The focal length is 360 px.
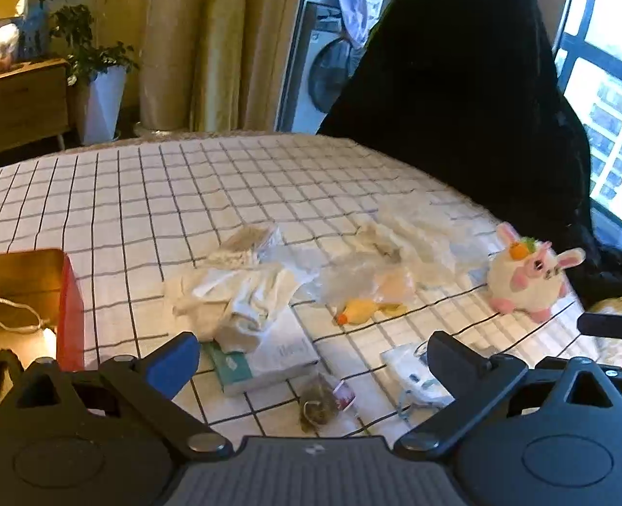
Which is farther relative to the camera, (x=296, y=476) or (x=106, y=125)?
(x=106, y=125)

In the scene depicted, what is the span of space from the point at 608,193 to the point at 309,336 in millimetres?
2762

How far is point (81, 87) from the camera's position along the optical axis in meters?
1.27

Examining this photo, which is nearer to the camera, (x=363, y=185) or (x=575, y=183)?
(x=363, y=185)

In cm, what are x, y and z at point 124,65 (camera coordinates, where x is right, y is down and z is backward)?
(-89.3, -89.1, -140.8)

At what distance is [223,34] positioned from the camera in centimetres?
138.7

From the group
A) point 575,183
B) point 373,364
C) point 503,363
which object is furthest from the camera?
point 575,183

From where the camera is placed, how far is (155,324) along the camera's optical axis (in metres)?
0.31

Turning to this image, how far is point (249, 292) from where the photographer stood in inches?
12.42

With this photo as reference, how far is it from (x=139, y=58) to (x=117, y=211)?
1.52 meters

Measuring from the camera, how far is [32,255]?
10.26 inches

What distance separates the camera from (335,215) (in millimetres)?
518

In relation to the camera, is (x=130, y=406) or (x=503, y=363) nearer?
(x=130, y=406)

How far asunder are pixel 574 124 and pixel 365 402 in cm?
94.0

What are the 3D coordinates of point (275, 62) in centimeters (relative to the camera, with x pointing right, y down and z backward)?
(-17.0, -89.6, -154.9)

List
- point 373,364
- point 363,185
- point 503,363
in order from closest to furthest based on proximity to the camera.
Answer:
point 503,363 < point 373,364 < point 363,185

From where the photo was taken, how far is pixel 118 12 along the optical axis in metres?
1.31

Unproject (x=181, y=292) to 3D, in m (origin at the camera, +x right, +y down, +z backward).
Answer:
(-0.130, 0.040, -0.346)

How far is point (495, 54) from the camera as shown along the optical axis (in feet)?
2.18

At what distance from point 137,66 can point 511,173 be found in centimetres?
168.0

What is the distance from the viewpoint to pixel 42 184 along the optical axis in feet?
1.45

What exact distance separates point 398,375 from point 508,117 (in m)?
0.68

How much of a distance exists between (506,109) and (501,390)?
82.2 cm
